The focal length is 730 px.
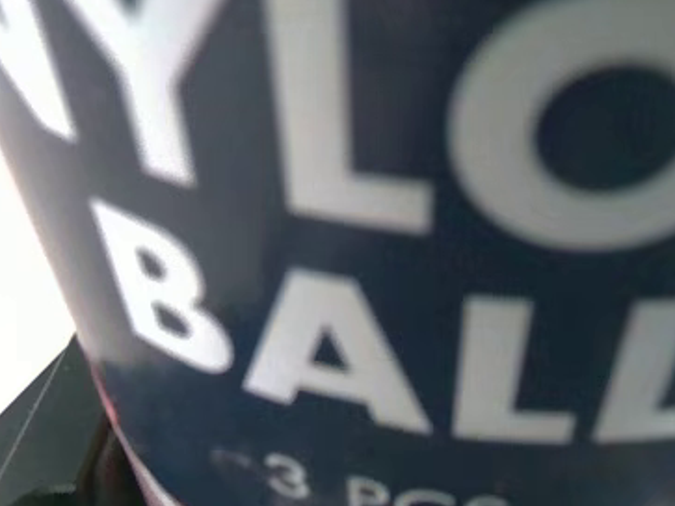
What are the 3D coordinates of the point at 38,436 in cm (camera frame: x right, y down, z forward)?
(-2.5, 1.5, 6.2)

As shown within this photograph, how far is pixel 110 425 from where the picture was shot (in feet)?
0.209

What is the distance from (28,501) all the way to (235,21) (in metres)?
0.042

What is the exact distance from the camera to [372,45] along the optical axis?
0.120ft

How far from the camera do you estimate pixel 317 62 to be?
3.8 centimetres

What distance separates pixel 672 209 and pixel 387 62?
18mm

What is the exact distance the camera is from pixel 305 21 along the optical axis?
37 mm

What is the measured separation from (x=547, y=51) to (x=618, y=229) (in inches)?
0.44

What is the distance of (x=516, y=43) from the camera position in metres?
0.035

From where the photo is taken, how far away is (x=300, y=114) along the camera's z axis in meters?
0.040

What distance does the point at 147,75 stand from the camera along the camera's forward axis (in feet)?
0.138

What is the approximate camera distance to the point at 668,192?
0.039 meters

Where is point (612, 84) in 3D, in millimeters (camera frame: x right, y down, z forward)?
(14, -8, 36)

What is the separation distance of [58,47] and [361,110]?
0.063 feet

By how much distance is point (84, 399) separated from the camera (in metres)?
0.065

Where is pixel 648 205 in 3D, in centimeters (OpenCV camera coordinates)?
(1.7, -0.3, 3.9)
